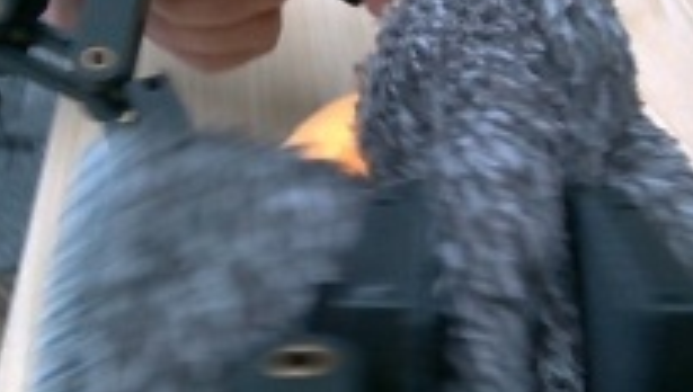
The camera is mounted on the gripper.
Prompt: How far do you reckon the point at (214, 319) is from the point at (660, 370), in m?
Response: 0.051 meters

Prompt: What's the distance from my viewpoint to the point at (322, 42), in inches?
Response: 12.7 inches

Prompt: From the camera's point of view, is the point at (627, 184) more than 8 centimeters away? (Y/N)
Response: Y

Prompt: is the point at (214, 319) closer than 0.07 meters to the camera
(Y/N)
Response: N

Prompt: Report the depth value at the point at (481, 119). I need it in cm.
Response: 10.9 centimeters

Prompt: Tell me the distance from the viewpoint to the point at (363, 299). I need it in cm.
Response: 7.4 centimeters

